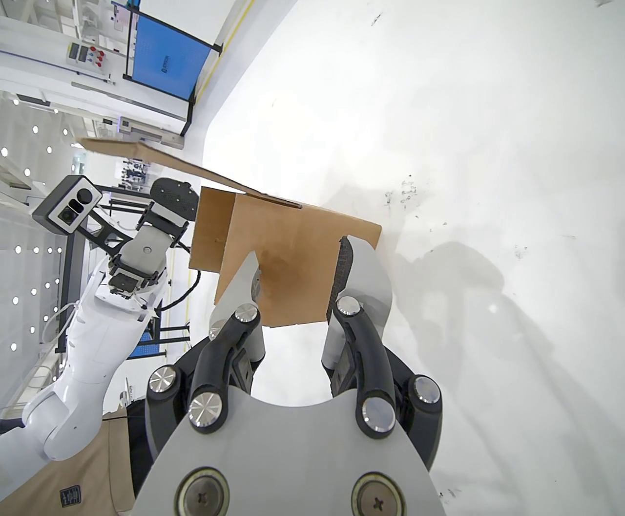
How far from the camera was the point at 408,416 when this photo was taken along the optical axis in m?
0.06

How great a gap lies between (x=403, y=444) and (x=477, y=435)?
4.34 inches

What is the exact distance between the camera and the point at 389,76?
17.5 centimetres

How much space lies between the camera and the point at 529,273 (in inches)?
4.04

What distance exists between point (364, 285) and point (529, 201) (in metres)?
0.10

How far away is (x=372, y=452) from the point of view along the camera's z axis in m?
0.05

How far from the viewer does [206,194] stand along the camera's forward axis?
0.18 m

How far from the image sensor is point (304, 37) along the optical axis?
278 millimetres

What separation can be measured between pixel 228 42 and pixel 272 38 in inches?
120.89

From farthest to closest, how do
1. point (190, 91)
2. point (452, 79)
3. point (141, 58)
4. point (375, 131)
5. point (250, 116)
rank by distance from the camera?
1. point (190, 91)
2. point (141, 58)
3. point (250, 116)
4. point (375, 131)
5. point (452, 79)

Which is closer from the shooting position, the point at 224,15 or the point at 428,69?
the point at 428,69

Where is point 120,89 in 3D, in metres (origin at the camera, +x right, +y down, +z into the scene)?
(-2.276, -2.289, 3.101)

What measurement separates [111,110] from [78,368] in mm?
4244

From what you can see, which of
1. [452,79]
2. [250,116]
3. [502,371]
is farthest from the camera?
[250,116]

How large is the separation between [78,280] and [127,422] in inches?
29.32

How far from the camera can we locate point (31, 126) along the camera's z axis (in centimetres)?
382.8

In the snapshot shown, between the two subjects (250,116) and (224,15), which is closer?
(250,116)

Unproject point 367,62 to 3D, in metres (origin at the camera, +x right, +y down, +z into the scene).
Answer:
(0.070, -0.170, 0.194)

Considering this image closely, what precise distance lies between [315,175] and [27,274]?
632.0 centimetres

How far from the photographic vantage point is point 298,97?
0.28m

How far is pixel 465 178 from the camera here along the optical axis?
0.13 meters

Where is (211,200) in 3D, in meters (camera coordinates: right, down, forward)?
(-0.060, -0.042, 0.180)

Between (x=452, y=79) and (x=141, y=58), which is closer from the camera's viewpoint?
(x=452, y=79)
